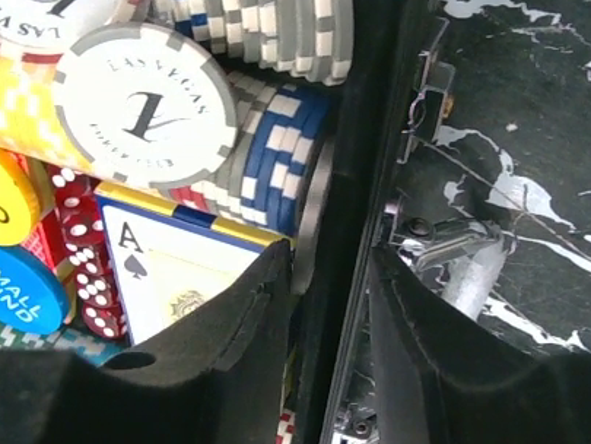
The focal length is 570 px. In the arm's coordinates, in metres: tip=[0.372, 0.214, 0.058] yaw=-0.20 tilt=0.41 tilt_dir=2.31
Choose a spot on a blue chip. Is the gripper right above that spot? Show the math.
Blue chip: pixel (8, 282)
Going straight down, the gripper lands at: (329, 257)
Offset right in the picture: about -0.135 m
Offset up in the picture: about -0.061 m
Picture right, in the arm's axes = (cos(yaw), sin(yaw)) = (cos(-0.20), sin(-0.20)) = (0.980, -0.199)
Picture up, in the arm's axes = (-sin(yaw), cos(yaw)) = (0.199, 0.980)
Move = offset right * picture right + offset up * picture up = -0.135 * (0.980, -0.199) + (-0.061) * (0.199, 0.980) = (-0.144, -0.033) m
Goal = tip + move = (0.372, 0.214) + (-0.144, -0.033) = (0.228, 0.181) m
Length of the move = sqrt((-0.144)^2 + (-0.033)^2) = 0.148 m
Lined up (within 0.02 m)? 0.148 >= 0.02, so no
